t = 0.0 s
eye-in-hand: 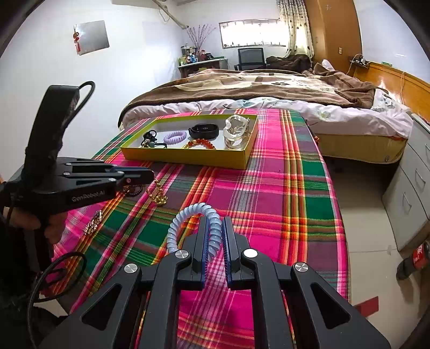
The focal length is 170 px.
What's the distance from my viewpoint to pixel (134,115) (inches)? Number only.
33.6
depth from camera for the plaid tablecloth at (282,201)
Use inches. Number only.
7.6
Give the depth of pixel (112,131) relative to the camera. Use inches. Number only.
55.7
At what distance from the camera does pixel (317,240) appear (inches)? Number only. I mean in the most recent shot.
5.6
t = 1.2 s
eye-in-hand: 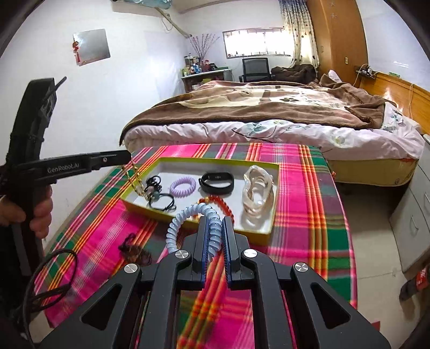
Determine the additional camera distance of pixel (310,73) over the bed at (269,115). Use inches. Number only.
40.1
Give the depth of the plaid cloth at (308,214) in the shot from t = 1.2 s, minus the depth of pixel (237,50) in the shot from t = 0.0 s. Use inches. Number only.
-76.0
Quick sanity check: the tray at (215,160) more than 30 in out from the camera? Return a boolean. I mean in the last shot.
False
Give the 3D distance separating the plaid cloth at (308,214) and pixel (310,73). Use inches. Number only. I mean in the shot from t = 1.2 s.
99.3
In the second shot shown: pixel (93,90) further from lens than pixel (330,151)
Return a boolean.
True
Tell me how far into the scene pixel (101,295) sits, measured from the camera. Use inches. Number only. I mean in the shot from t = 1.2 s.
1.6
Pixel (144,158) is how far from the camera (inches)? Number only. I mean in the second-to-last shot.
12.5
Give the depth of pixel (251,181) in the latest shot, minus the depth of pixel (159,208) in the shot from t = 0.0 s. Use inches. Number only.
1.8
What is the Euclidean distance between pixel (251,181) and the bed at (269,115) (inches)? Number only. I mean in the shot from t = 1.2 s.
23.0
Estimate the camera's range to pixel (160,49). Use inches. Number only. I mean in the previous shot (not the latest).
68.8
